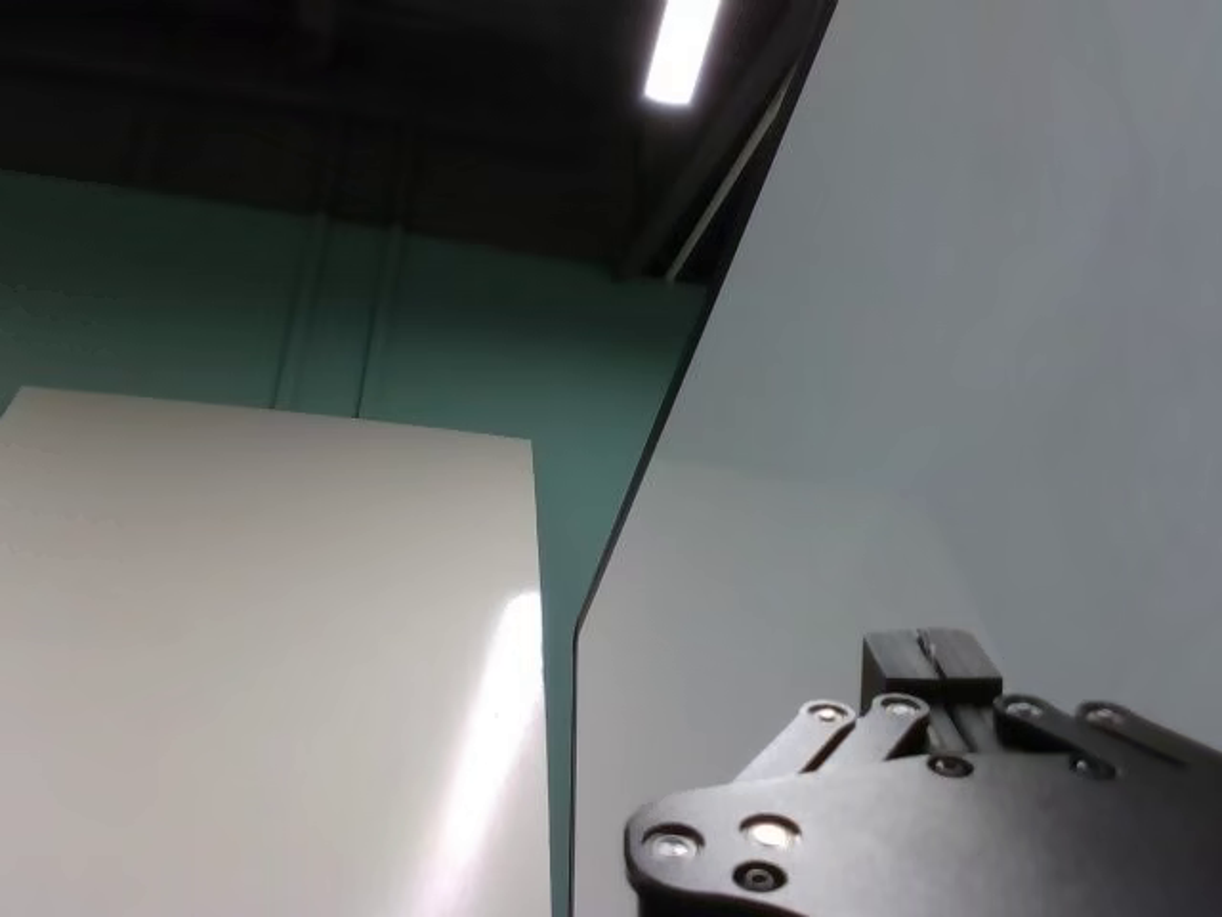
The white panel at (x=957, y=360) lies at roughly 35.6 cm from the camera.
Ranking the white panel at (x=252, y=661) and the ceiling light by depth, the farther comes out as the ceiling light.
